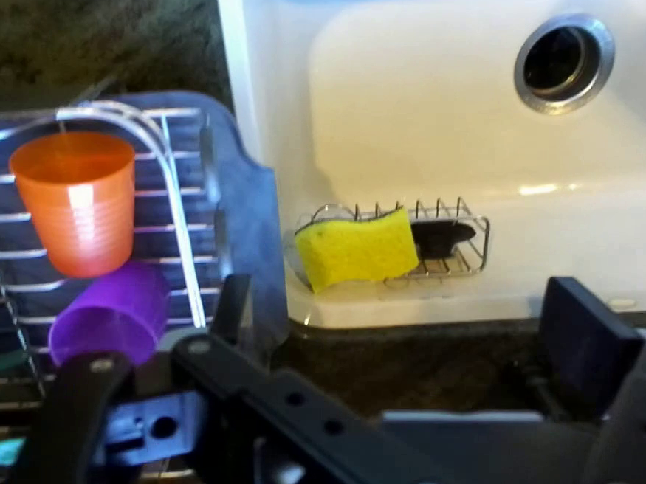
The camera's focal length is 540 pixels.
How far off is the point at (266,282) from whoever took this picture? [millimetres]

478 millimetres

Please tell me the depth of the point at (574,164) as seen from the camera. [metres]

0.667 metres

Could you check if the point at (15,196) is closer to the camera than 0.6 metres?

yes

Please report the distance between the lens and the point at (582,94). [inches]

24.5 inches

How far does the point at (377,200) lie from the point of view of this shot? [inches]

26.1 inches

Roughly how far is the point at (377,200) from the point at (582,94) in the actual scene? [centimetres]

25.4 centimetres

